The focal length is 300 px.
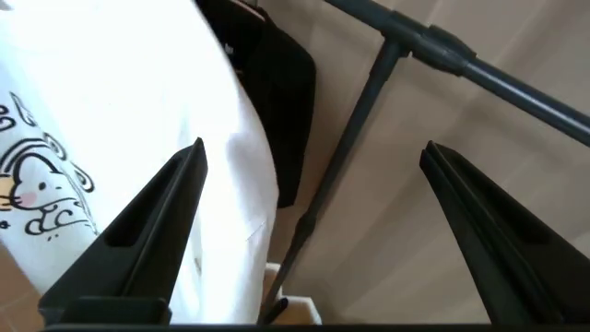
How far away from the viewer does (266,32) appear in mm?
534

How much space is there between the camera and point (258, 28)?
0.53 m

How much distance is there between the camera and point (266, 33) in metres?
0.53
